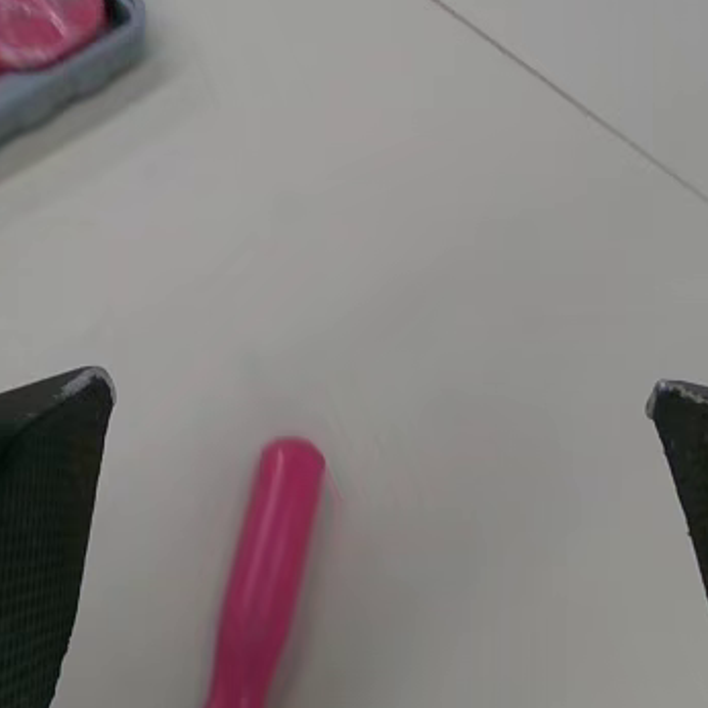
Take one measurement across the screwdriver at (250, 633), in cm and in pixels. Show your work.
True size ≈ 1.7 cm
Endpoints: (220, 626), (284, 642)
Apparent size = sqrt((284 - 220)^2 + (642 - 626)^2) = 66 px
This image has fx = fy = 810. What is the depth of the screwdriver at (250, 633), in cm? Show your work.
Distance = focal length * true size / apparent size = 810 * 1.7 / 66 = 20.9 cm
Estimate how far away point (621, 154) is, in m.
0.325
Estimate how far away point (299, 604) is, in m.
0.232
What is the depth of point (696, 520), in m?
0.093
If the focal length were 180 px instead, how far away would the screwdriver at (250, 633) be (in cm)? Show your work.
Distance = focal length * true size / apparent size = 180 * 1.7 / 66 = 4.6 cm
